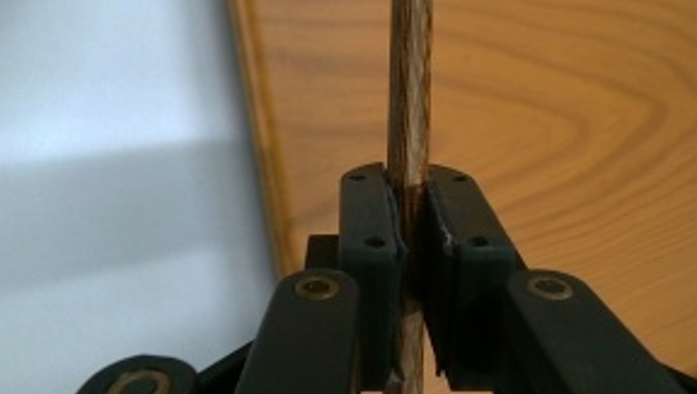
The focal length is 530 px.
From this vantage point, how far off is pixel <6, 6>, in mm? Number only.

108

Looking at this photo, what's the depth of pixel <310, 363>, in mm? Number only.

60

Distance from pixel <139, 197> to pixel <533, 85>, in mm? Number only.

137

When you look at this picture and think about how far things are from the camera, which would you say is nearer, pixel <533, 85> or pixel <139, 197>?

pixel <139, 197>

depth of pixel <519, 83>
(in mm) Number only.

182

Verify: pixel <146, 15> has smaller depth from the camera than pixel <480, 211>. True or false?

False

Find the real distance, not the image one, between pixel <480, 211> and pixel <6, 6>. (in mm) Number only.

101

